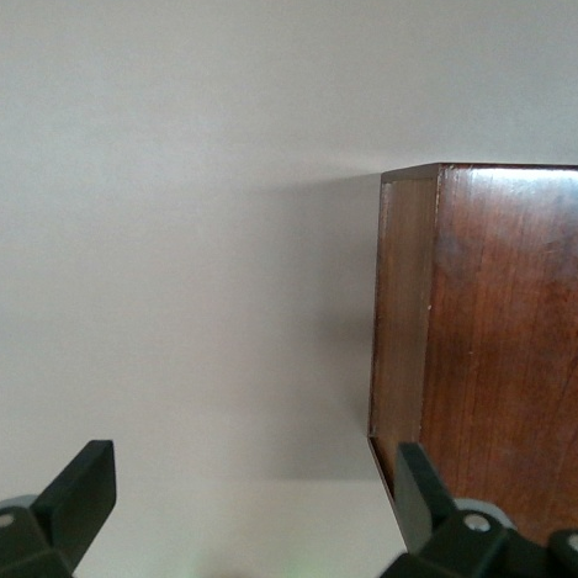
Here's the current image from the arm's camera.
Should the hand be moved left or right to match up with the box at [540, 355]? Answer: Right
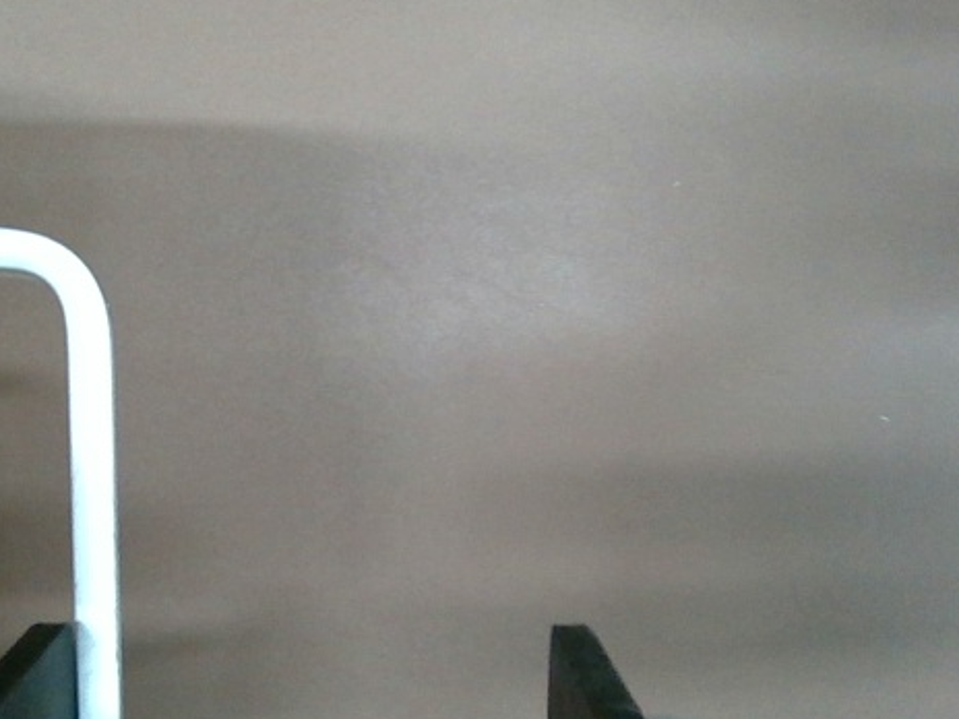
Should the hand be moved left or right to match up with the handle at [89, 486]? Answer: Left
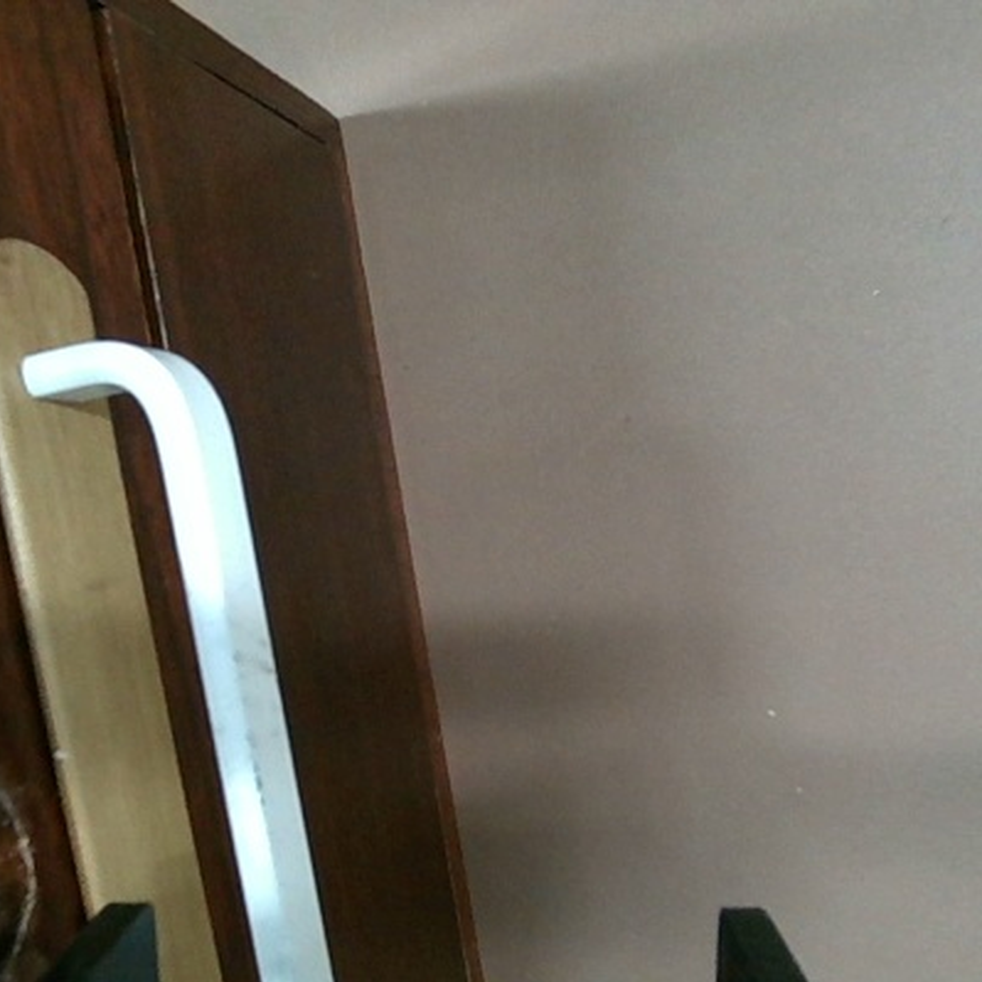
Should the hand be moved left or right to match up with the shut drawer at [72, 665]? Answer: Left
